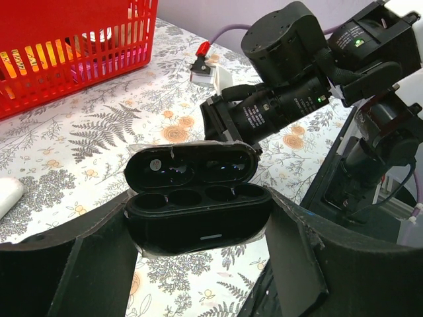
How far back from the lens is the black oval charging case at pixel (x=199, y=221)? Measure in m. 0.105 m
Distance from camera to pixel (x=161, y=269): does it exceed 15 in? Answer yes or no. no
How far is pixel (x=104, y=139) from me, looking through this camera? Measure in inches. 16.7 in
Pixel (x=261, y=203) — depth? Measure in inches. 4.5 in
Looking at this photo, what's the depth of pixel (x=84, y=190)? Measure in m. 0.353 m
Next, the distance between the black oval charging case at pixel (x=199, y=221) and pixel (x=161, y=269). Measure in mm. 223 mm
